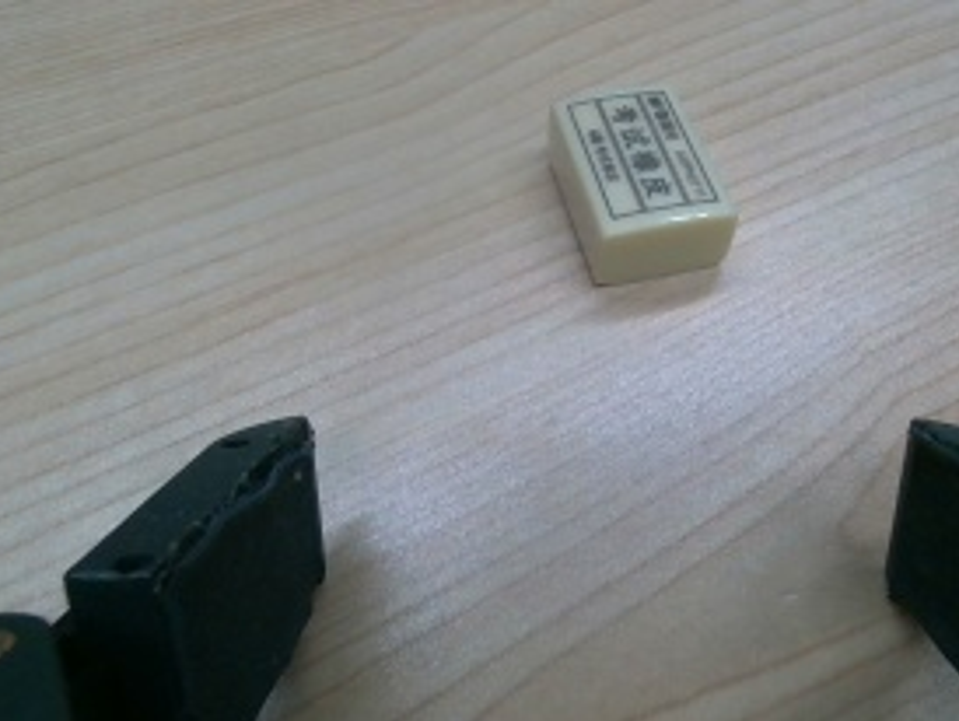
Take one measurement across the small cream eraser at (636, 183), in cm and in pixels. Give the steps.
Real size ≈ 2.4 cm
Edge pixels: (567, 208), (709, 158)
Apparent size = √((709 - 567)² + (208 - 158)²) = 151 px
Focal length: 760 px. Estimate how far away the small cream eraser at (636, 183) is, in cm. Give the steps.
Distance from the camera = focal length · real size / apparent size = 760 · 2.4 / 151 = 12.1 cm
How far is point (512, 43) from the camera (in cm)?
15.8
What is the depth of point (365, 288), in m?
0.13
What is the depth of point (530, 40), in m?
0.16
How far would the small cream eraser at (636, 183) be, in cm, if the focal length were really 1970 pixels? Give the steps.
Distance from the camera = focal length · real size / apparent size = 1970 · 2.4 / 151 = 31.3 cm
